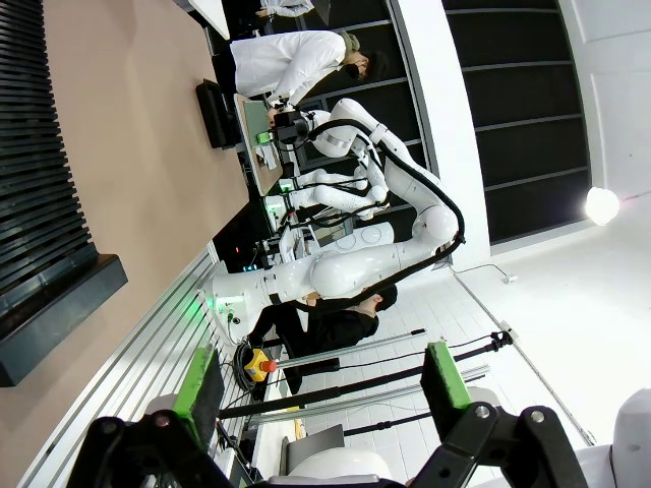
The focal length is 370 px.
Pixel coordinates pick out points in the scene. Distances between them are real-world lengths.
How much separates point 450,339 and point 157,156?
387.2cm

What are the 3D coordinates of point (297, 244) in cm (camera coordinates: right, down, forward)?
(-20.0, -3.8, 267.8)

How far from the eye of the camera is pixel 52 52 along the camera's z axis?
10.97 inches

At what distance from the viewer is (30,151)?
0.23 m

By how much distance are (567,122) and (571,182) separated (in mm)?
994

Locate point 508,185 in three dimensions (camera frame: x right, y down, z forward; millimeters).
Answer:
(2783, -975, 5071)

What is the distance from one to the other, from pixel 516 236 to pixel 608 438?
12.640 feet

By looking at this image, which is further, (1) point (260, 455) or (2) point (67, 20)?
(1) point (260, 455)

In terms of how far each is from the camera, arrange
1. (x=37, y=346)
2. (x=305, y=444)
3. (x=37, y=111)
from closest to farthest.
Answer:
(x=37, y=346)
(x=37, y=111)
(x=305, y=444)

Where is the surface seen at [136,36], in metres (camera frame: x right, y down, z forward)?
(-0.323, -0.366, 0.498)

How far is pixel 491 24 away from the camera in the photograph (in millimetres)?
4240

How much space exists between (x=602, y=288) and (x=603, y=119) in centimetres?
263.7

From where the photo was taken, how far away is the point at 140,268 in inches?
16.84

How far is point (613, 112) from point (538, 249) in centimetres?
248.8

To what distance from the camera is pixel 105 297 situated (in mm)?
277

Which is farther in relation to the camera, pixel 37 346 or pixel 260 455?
pixel 260 455

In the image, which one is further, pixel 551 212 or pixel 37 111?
pixel 551 212

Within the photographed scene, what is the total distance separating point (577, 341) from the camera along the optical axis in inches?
122.02

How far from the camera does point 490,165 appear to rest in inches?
195.52

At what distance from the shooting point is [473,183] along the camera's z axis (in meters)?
4.82

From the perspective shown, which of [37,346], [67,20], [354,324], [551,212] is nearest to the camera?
[37,346]

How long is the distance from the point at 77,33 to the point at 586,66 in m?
6.28

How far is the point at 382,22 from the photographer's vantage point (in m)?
4.37
